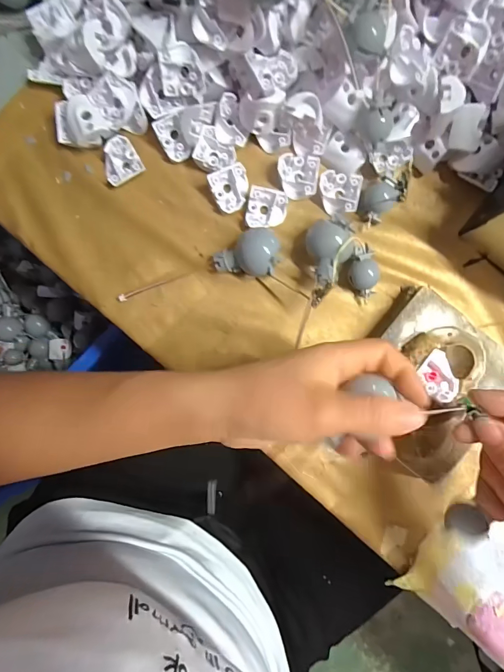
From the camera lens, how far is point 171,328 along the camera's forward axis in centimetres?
31.1

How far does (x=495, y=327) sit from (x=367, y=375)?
16.0 centimetres

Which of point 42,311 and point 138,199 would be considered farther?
point 42,311

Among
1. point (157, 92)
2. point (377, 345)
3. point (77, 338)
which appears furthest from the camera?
point (77, 338)

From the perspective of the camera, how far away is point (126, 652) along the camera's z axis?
170 millimetres

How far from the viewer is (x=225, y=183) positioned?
31.2cm

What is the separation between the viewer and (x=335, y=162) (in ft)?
1.004

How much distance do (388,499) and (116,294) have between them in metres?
0.277

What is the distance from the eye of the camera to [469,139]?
11.19 inches

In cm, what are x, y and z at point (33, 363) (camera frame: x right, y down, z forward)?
(-32.8, 4.1, 57.0)

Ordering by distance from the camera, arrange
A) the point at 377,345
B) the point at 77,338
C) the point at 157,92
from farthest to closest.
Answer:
the point at 77,338
the point at 157,92
the point at 377,345

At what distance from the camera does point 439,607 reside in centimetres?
30.0

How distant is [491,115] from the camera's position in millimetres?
281

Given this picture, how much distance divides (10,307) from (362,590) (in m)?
0.570

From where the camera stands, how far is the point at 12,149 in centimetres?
32.1

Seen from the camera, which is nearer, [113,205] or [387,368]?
[387,368]

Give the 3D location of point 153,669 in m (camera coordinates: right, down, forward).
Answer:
(-0.044, 0.150, 0.171)

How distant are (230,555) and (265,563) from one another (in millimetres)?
48

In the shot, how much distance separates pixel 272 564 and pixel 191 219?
0.334 meters

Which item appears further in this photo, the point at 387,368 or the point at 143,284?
the point at 143,284

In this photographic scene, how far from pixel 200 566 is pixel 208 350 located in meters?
0.181

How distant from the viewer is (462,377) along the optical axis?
28.1 cm

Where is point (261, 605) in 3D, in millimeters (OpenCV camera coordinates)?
(9, 236, 334)
